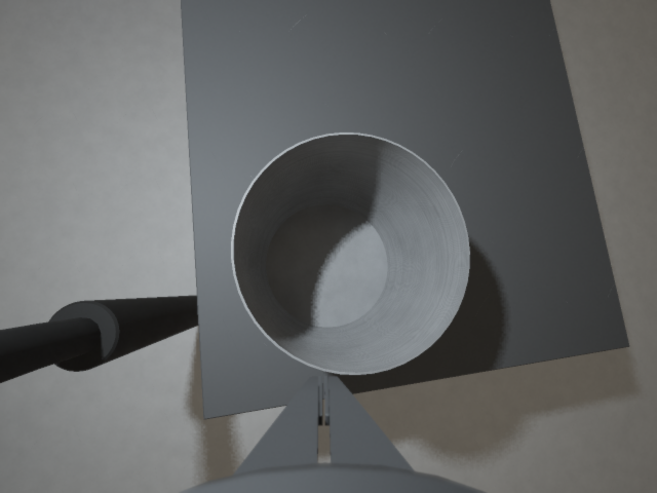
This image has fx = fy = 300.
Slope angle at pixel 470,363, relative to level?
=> About 0°.
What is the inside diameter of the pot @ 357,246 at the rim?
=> About 22 centimeters.
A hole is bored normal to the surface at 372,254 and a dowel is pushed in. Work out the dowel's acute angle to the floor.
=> About 90°.
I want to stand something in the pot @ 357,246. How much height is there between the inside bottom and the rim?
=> About 19 centimeters.
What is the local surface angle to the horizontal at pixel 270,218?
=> About 81°.
